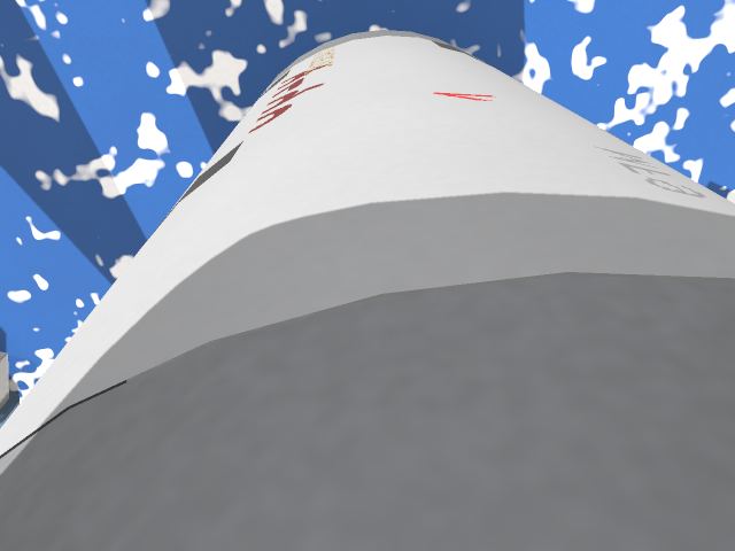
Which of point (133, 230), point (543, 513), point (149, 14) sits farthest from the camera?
point (133, 230)

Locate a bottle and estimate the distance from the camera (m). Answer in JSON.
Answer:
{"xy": [399, 336], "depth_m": 0.015}

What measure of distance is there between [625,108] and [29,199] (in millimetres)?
130

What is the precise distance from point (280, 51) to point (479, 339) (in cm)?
10.7

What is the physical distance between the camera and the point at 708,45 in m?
0.111

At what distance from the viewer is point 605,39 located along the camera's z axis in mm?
110

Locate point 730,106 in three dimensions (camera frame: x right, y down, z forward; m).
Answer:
(0.077, -0.036, 0.117)

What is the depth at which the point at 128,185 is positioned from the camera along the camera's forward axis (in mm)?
120

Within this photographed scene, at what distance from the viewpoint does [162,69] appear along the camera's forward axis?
11.0cm

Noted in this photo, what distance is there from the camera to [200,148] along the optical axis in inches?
4.61

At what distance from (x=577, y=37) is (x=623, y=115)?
2.0cm

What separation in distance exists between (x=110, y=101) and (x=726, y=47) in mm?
125

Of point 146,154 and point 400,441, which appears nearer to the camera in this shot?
point 400,441

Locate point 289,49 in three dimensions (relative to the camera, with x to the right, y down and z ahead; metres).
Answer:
(-0.015, -0.044, 0.109)

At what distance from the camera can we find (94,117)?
0.373ft

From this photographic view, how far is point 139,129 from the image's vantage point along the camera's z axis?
11.5 centimetres

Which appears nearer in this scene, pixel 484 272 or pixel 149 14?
pixel 484 272

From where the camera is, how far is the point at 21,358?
0.461ft
